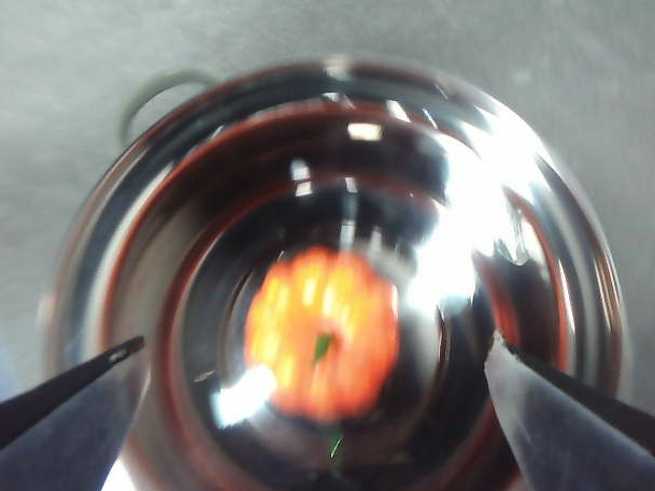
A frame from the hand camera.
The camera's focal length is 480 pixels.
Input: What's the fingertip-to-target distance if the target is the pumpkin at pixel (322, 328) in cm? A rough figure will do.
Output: Approx. 9 cm
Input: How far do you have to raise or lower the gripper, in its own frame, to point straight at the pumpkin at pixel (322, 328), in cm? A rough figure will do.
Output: Down 4 cm
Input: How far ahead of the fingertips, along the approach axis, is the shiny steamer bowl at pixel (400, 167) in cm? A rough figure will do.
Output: Approx. 14 cm
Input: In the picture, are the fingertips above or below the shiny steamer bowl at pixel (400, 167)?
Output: Below
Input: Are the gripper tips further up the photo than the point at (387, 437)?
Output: Yes
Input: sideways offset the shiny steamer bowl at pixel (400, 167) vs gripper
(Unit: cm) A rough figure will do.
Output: Right 4 cm
